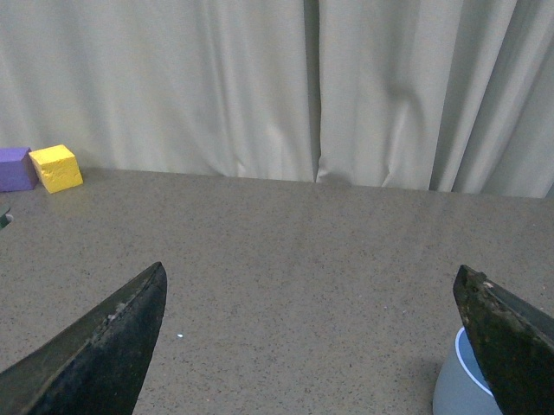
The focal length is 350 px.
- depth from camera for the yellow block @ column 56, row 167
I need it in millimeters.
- 610mm
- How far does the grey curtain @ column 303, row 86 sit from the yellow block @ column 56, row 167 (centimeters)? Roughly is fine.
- 46cm
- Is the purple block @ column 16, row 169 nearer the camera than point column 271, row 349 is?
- No
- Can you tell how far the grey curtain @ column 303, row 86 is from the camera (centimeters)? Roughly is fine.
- 59cm
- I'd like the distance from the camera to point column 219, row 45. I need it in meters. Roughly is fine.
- 0.56m
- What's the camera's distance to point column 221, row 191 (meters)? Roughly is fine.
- 0.67m
